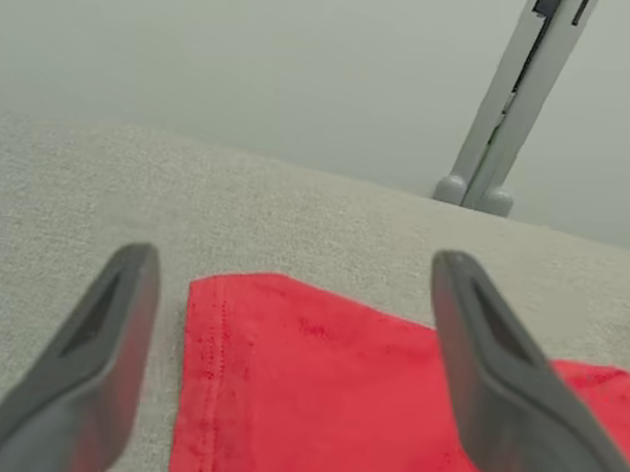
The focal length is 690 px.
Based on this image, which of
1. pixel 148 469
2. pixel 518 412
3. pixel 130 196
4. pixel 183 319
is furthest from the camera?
pixel 130 196

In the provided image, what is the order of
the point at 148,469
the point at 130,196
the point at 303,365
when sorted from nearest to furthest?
the point at 148,469 < the point at 303,365 < the point at 130,196

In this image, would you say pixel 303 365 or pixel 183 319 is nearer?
pixel 303 365

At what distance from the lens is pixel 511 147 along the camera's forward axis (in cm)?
91.9

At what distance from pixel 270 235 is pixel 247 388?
0.14m

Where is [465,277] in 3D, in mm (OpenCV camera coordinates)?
(22, 6, 99)

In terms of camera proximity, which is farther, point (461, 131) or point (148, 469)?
point (461, 131)

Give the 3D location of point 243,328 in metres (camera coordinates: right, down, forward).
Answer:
(-0.032, 0.041, 0.305)

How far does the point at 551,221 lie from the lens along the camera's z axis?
3.188ft

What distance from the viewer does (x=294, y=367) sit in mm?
300

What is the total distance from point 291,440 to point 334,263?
152 mm

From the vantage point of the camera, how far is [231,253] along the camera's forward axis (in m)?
0.39

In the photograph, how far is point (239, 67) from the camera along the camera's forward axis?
0.85 meters

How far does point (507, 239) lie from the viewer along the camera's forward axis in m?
0.52

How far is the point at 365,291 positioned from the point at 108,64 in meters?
0.58

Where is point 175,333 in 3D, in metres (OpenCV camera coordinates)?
(-0.066, 0.046, 0.319)

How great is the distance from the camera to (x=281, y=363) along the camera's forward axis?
11.79 inches

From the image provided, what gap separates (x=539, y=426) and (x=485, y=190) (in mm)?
903

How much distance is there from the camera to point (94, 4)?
797mm

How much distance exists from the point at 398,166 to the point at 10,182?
61.7 centimetres

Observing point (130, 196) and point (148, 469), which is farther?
point (130, 196)

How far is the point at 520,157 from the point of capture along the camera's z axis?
3.037 ft

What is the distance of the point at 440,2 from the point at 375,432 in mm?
647
